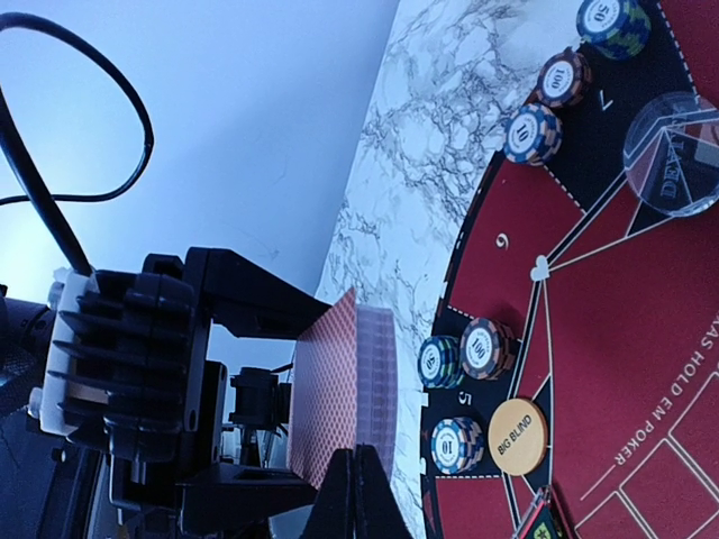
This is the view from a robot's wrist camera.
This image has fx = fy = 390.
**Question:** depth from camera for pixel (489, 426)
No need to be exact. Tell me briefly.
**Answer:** Pixel (489, 426) is at a depth of 23 centimeters.

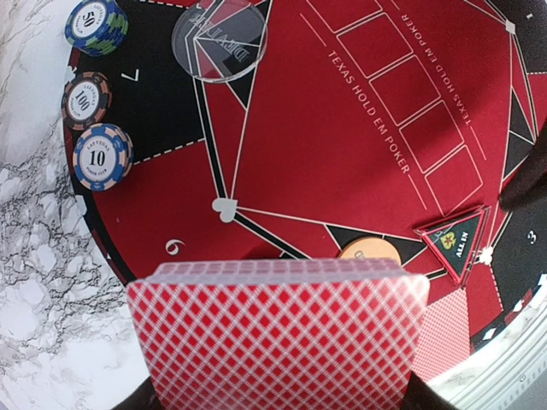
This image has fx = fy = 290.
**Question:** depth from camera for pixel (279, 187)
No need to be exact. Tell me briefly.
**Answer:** Pixel (279, 187) is at a depth of 18 centimeters.

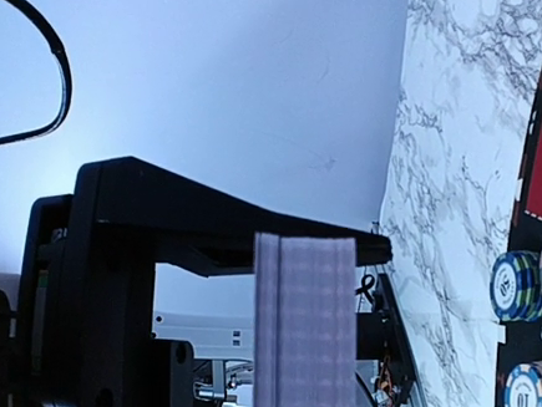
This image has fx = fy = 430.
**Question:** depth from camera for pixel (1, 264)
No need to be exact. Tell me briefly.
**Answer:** Pixel (1, 264) is at a depth of 81 centimeters.

